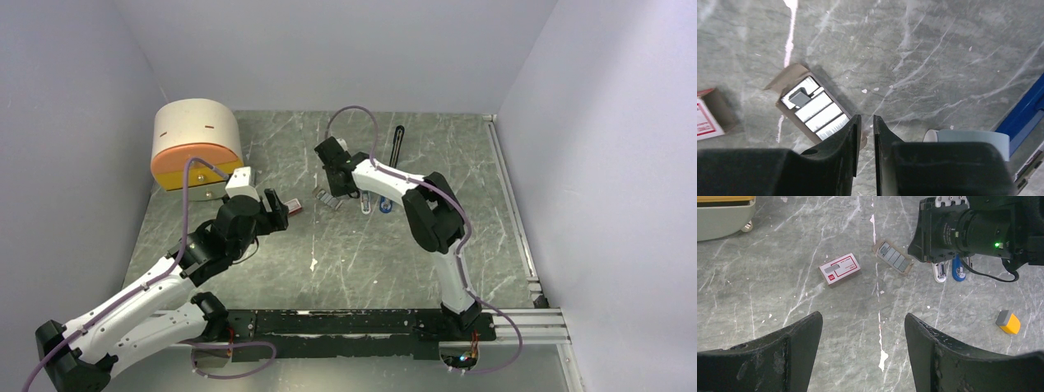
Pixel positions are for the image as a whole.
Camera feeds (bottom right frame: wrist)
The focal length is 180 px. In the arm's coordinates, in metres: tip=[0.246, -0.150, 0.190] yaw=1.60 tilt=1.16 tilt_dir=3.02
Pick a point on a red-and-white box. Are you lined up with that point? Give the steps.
Red-and-white box: pixel (840, 269)
Spot straight below the gripper: (832, 328)
Error right in the image: about 0.004 m
Error up in the image: about 0.107 m
Image right, in the arm's axes = (cos(yaw), sin(yaw)) = (cos(1.60), sin(1.60)) = (-0.029, 1.000)
Image up, in the arm's axes = (-sin(yaw), cos(yaw)) = (-1.000, -0.029)
Move = error right * image right + error up * image up = 0.004 * (-0.029, 1.000) + 0.107 * (-1.000, -0.029) = (-0.107, 0.001) m
Goal = tip + move = (0.246, -0.150) + (-0.107, 0.001) = (0.139, -0.149) m
Length of the move = sqrt((-0.107)^2 + 0.001^2) = 0.107 m
Lined up (within 0.02 m)? 0.107 >= 0.02, so no
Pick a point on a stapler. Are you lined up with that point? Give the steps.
Stapler: pixel (958, 271)
Spot straight below the gripper: (832, 328)
Error right in the image: about 0.288 m
Error up in the image: about 0.142 m
Image right, in the arm's axes = (cos(yaw), sin(yaw)) = (cos(1.60), sin(1.60)) = (-0.029, 1.000)
Image up, in the arm's axes = (-sin(yaw), cos(yaw)) = (-1.000, -0.029)
Move = error right * image right + error up * image up = 0.288 * (-0.029, 1.000) + 0.142 * (-1.000, -0.029) = (-0.150, 0.284) m
Goal = tip + move = (0.246, -0.150) + (-0.150, 0.284) = (0.096, 0.134) m
Length of the move = sqrt((-0.150)^2 + 0.284^2) = 0.321 m
Lined up (within 0.02 m)? 0.321 >= 0.02, so no
